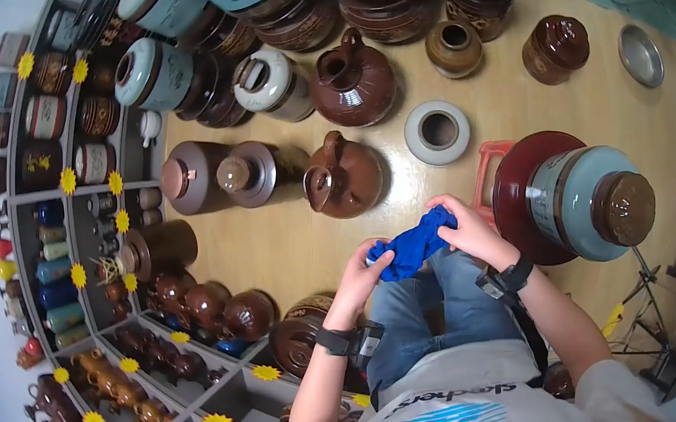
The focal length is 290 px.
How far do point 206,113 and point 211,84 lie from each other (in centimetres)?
13.6

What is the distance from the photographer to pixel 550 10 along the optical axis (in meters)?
0.792

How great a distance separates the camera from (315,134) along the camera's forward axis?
128.8cm

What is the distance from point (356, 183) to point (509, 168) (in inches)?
20.64

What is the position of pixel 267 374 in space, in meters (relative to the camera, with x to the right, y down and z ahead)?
(-0.334, 0.731, 1.100)

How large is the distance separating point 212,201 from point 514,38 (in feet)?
4.901

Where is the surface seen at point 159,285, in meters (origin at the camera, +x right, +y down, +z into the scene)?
(-1.208, 0.491, 1.588)

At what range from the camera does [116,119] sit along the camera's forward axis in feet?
4.035

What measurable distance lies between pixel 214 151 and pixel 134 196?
0.906 metres

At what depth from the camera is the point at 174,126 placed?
1599 mm

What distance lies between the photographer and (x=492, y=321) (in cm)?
43.7

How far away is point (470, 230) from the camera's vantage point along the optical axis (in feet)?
1.171

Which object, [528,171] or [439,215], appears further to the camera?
[528,171]

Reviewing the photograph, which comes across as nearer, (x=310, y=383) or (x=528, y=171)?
(x=310, y=383)

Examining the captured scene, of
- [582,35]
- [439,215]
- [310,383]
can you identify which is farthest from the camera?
[582,35]

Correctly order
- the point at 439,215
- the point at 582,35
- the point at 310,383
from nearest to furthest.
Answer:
the point at 310,383
the point at 439,215
the point at 582,35

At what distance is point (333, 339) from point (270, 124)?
1.202m

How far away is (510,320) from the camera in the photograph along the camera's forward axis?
0.423 metres

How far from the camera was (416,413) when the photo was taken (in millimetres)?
225

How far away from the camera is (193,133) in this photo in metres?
1.633

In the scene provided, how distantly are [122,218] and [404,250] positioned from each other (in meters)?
1.709

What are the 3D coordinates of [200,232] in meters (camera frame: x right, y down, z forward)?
(-0.840, 0.128, 1.580)
